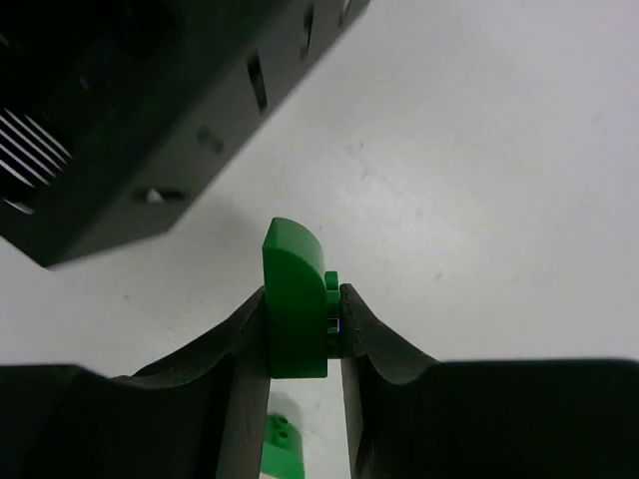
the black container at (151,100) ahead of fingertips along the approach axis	3.3cm
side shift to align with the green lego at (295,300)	Left 0.3cm
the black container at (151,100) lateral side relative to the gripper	Left
